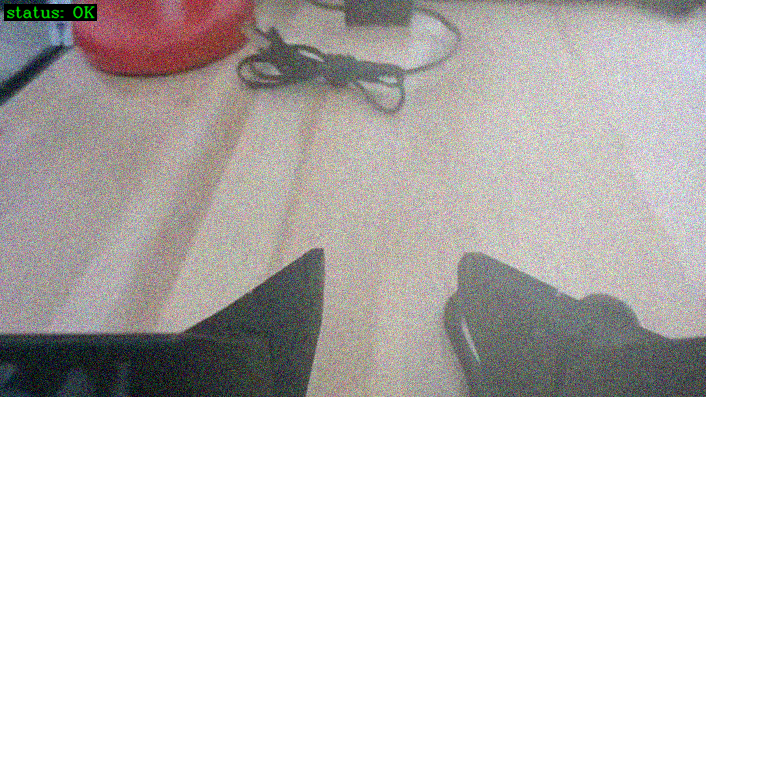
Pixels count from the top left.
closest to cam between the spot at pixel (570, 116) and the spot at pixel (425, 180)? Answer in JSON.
{"answer": "spot at pixel (425, 180)"}
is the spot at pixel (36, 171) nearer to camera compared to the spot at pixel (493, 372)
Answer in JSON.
{"answer": false}
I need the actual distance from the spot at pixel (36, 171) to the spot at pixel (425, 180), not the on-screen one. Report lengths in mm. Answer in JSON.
{"answer_mm": 231}
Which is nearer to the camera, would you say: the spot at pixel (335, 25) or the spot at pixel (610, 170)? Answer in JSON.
{"answer": "spot at pixel (610, 170)"}
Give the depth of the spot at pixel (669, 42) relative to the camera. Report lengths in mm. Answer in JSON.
{"answer_mm": 285}
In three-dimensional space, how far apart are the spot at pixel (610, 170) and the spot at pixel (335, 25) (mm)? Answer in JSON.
{"answer_mm": 240}
